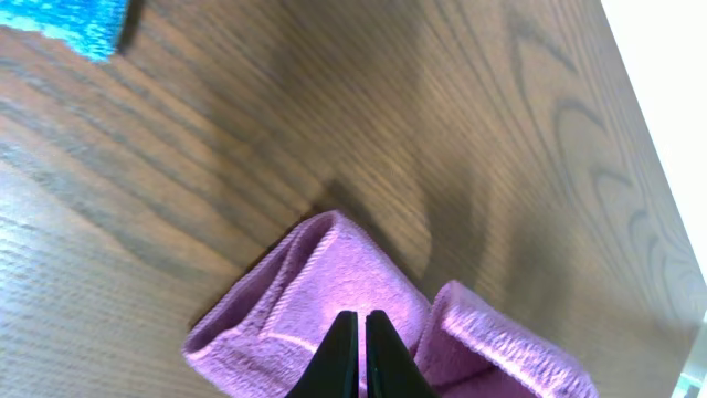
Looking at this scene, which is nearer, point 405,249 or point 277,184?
point 277,184

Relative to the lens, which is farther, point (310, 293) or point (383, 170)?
point (383, 170)

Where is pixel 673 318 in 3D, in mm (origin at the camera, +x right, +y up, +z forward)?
(566, -212, 636)

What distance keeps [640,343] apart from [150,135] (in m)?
0.719

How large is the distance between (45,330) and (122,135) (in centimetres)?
8.5

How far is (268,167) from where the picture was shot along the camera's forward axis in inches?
7.18

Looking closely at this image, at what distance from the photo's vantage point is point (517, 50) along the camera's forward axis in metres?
0.269

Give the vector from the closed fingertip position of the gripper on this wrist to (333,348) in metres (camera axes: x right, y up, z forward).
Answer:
(-0.004, 0.004, -0.023)

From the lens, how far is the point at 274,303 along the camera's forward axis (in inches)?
6.74

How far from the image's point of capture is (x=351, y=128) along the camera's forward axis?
0.204 meters

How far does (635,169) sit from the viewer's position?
0.427 metres

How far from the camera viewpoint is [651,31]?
34.7 centimetres

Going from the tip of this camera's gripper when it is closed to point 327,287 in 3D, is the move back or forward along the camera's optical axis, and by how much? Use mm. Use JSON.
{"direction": "forward", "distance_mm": 84}

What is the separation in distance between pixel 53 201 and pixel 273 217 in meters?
0.090

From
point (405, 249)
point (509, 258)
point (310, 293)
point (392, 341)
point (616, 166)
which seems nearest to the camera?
point (392, 341)

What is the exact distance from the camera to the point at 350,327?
82 millimetres

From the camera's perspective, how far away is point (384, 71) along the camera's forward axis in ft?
0.684

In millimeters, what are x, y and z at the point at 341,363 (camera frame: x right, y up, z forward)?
(-3, -30, 67)

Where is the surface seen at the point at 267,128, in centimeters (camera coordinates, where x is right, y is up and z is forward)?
(-4.4, 3.6, 17.8)

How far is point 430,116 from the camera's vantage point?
0.234 m

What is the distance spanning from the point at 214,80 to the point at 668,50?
43.3 centimetres

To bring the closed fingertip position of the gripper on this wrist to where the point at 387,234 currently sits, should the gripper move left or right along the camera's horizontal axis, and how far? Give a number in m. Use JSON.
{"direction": "right", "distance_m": 0.021}

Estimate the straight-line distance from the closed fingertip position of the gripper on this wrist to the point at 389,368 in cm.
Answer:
3.3

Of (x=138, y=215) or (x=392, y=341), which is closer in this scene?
(x=392, y=341)

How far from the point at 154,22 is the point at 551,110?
0.983 feet

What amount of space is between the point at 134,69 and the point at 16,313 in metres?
0.106

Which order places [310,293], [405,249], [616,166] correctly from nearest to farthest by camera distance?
[310,293], [405,249], [616,166]
